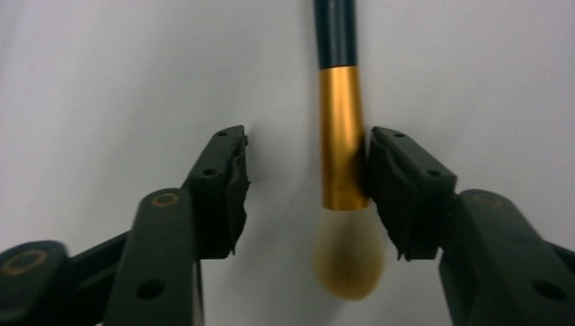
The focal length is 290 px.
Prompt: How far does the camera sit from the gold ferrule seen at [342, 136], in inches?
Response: 3.6 inches.

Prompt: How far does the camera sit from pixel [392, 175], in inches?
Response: 3.1 inches.

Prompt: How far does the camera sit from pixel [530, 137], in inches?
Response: 4.1 inches.

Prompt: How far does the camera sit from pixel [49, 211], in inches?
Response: 4.8 inches.

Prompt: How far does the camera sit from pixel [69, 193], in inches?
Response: 4.7 inches.

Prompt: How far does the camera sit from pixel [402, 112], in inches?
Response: 4.1 inches.

